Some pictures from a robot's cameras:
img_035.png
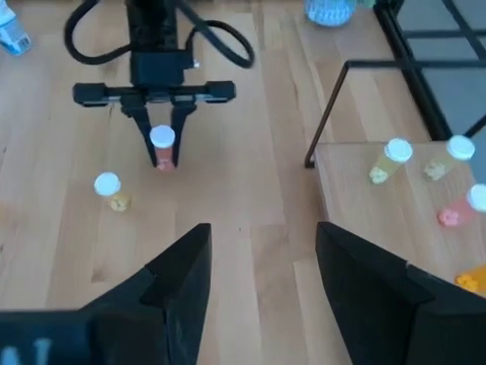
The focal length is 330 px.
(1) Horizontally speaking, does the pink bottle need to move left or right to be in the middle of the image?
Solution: Left
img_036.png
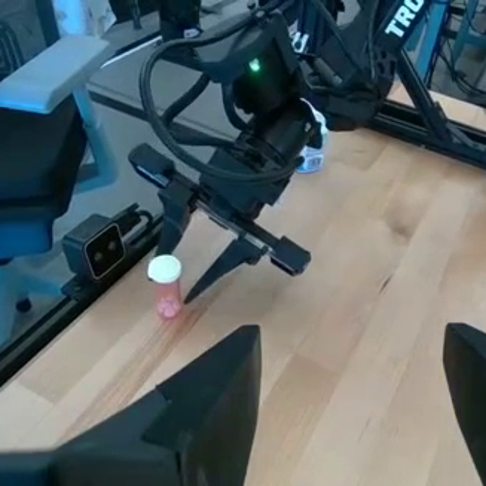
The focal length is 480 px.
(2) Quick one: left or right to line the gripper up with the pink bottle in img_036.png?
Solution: Left
